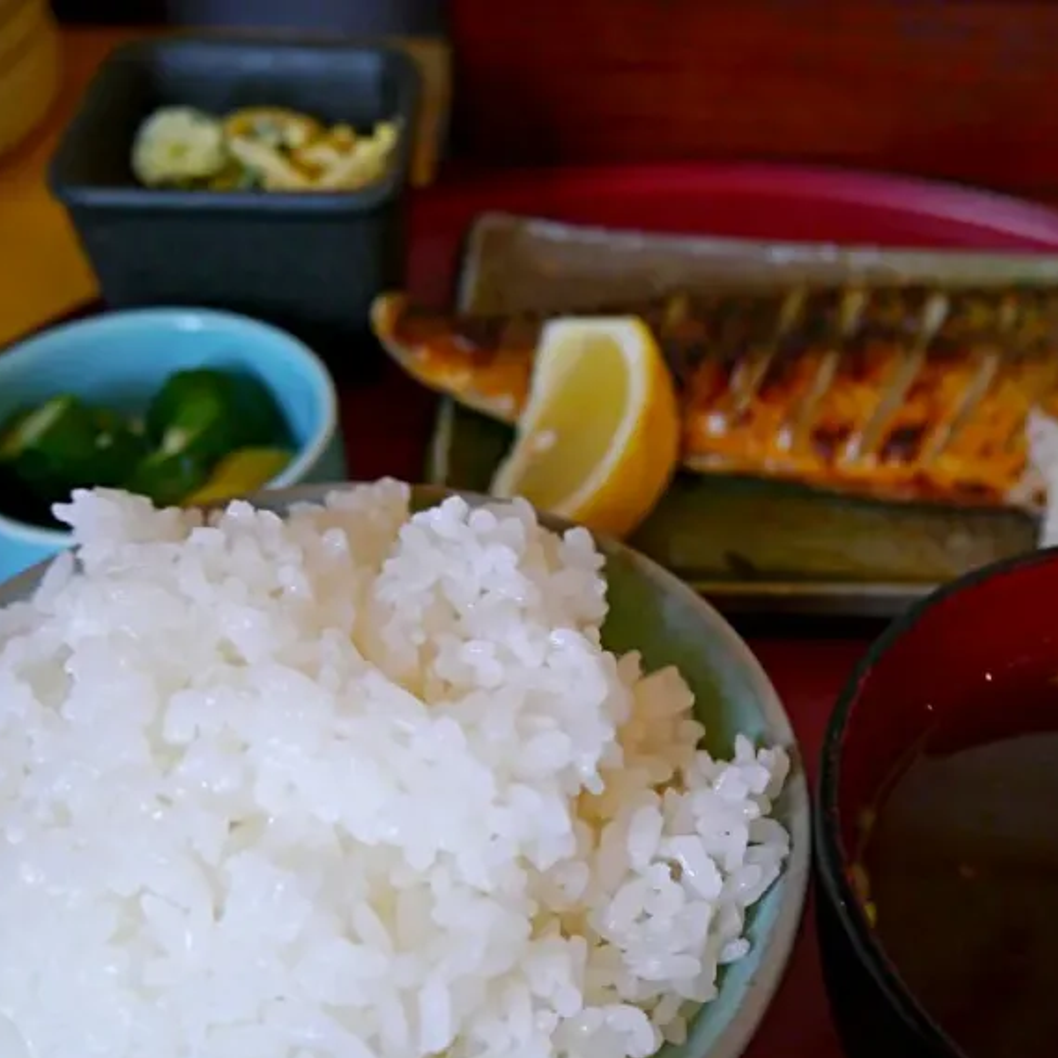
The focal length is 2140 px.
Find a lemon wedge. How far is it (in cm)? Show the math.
Location: (594, 425)
Edges: (581, 524), (609, 316)
Span in the image = sqrt((609 - 581)**2 + (524 - 316)**2) = 210 px
True span ~ 4.2 cm
Depth = focal length * true span / span in the image = 2140 * 4.2 / 210 = 42.8 cm
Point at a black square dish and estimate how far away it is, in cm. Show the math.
Location: (242, 227)
Edges: (52, 160), (405, 208)
Span in the image = sqrt((405 - 52)**2 + (208 - 160)**2) = 356 px
True span ~ 7.5 cm
Depth = focal length * true span / span in the image = 2140 * 7.5 / 356 = 45.1 cm
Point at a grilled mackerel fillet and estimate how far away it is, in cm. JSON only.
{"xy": [877, 375], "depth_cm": 45.2}
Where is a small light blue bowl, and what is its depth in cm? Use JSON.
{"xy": [125, 388], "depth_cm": 43.7}
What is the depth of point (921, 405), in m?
0.447
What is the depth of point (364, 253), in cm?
44.8
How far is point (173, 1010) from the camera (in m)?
0.313
